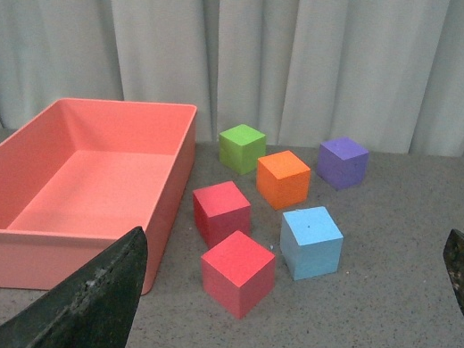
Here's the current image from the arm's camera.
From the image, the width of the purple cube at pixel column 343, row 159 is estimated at 8.3 centimeters.
